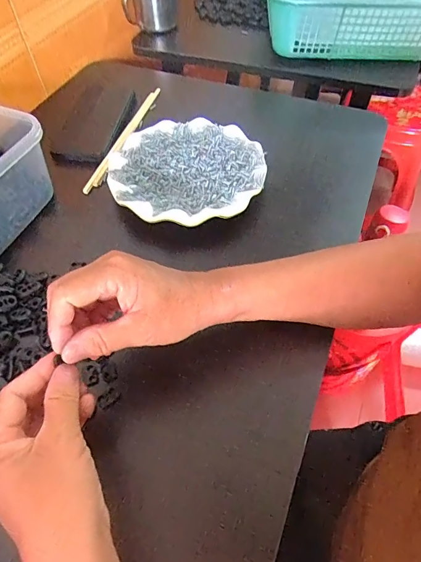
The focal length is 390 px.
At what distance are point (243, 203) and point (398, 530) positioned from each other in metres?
0.319

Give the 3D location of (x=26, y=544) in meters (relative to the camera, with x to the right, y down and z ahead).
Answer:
(-0.096, 0.138, 0.204)

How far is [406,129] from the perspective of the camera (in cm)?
108.5

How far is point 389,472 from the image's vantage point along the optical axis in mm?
348

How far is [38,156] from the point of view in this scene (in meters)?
0.441

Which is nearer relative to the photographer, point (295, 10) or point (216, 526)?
point (216, 526)

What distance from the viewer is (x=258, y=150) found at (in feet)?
1.551

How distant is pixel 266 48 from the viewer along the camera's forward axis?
74.5cm

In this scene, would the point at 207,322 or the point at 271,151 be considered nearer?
the point at 207,322

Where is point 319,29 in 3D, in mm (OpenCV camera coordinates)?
(166, -383, 592)

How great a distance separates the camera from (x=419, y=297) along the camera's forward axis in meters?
0.329

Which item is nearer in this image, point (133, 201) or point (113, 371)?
point (113, 371)

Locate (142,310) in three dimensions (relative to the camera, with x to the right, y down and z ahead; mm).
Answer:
(-47, 21, 267)

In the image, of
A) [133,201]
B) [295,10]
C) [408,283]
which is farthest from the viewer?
[295,10]

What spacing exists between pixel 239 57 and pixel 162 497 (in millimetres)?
794

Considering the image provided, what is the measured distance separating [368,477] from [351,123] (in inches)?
18.87

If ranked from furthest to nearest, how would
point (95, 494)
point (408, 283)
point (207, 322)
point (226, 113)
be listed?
1. point (226, 113)
2. point (408, 283)
3. point (207, 322)
4. point (95, 494)

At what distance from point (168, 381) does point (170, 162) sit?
0.869 feet

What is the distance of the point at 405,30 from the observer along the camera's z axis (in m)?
0.591

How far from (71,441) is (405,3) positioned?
26.89 inches

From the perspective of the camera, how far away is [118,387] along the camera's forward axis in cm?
34.1

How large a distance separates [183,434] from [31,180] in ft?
1.087

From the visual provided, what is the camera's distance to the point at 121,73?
0.656 m
